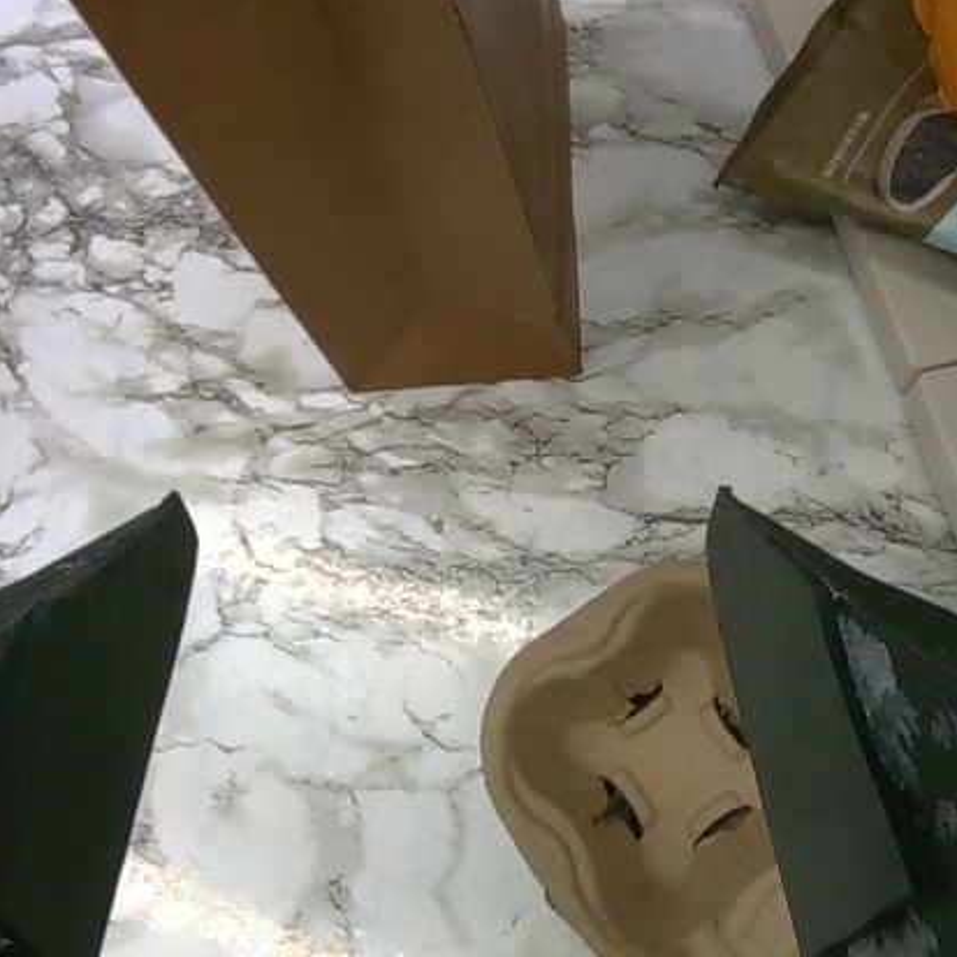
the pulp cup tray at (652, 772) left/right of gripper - right
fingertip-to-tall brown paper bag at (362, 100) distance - 0.173 meters
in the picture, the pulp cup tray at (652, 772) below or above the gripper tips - below
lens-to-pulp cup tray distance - 0.300 meters
